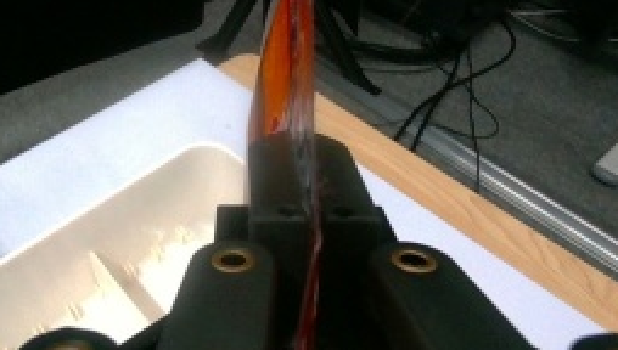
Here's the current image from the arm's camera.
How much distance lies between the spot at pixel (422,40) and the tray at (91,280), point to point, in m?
1.57 meters
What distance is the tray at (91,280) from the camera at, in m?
0.36 meters
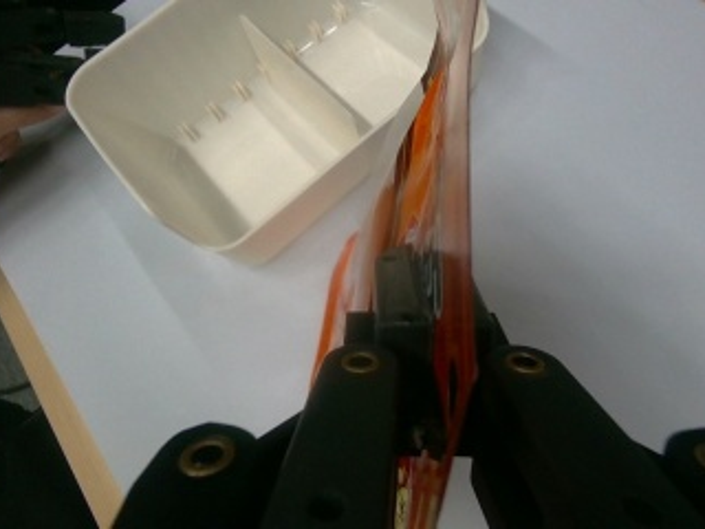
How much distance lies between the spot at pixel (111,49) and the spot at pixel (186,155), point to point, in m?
0.09 meters
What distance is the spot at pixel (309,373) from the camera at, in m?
0.29 meters
